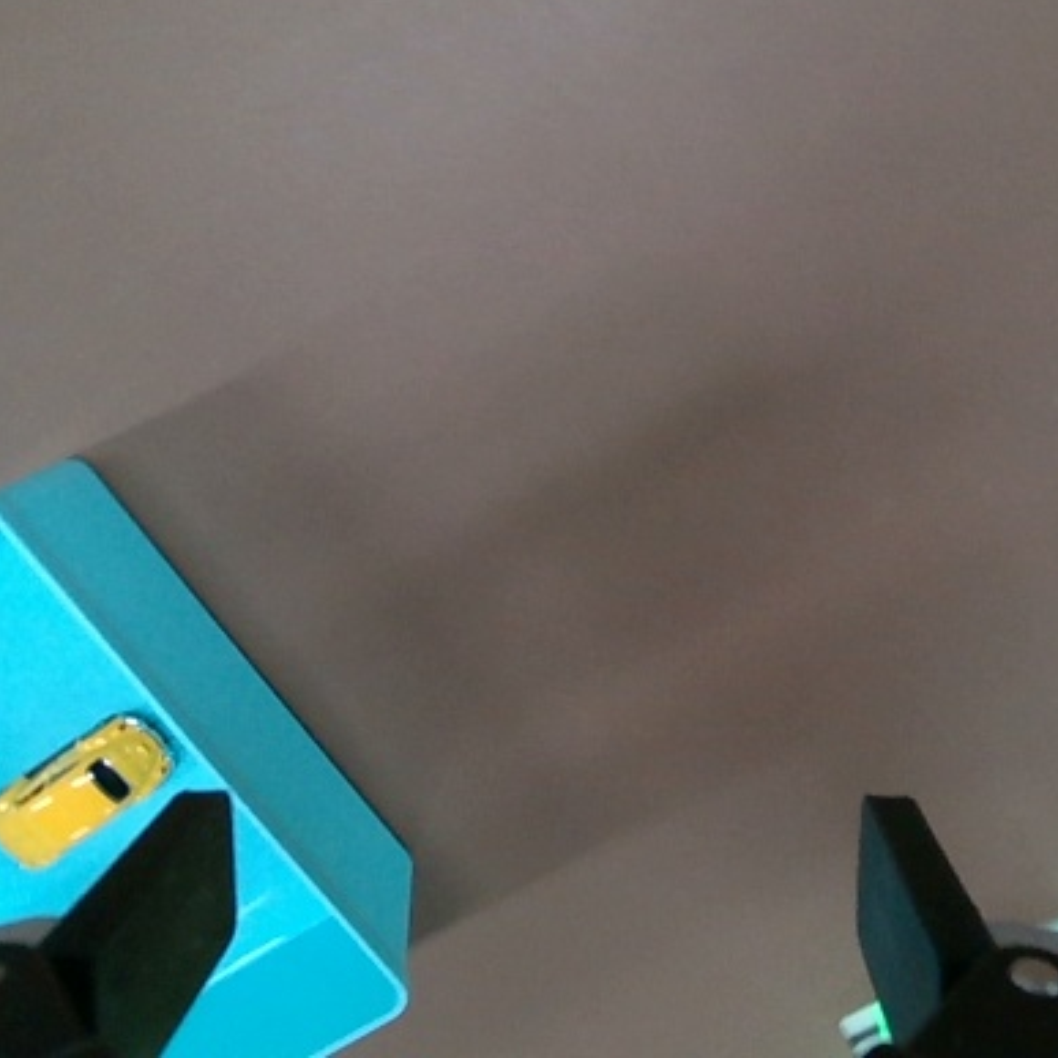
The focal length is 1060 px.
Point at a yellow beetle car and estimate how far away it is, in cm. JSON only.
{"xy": [121, 758], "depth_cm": 55.9}
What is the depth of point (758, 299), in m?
0.541
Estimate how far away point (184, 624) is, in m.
0.537
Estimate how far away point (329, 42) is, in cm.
49.8
